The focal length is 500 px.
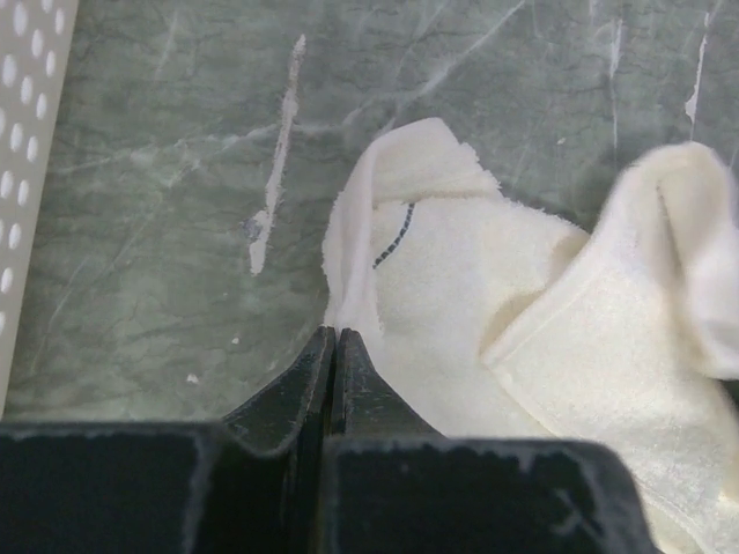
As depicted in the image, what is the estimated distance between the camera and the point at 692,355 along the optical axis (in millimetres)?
246

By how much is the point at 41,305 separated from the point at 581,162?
0.838 feet

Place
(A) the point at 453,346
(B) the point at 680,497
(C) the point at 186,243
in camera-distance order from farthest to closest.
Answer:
(B) the point at 680,497 > (A) the point at 453,346 > (C) the point at 186,243

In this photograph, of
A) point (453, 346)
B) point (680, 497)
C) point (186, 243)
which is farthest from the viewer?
point (680, 497)

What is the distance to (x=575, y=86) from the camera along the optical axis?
258 millimetres

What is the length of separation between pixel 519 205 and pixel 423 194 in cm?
5.0

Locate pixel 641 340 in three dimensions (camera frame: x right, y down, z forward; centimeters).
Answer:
(13.1, 3.1, 24.1)

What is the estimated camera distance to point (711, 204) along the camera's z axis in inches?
10.62

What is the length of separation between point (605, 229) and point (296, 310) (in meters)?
0.15

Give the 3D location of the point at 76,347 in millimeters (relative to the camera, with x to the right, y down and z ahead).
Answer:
(-113, 27, 189)

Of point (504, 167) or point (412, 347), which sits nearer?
point (412, 347)

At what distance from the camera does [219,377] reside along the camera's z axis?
206 mm

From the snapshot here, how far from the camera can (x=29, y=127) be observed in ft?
0.50

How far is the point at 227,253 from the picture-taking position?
20.6 cm

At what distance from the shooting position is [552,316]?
0.753 feet

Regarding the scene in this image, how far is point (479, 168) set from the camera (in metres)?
0.23

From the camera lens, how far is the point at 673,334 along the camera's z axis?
246 mm

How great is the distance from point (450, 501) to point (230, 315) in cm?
18.7

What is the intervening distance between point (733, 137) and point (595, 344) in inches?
6.55

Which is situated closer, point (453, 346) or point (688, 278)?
point (453, 346)

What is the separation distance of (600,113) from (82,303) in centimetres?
26.2

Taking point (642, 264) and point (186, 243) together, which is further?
point (642, 264)

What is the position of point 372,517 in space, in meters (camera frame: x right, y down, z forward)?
(0.000, 0.015, 0.030)
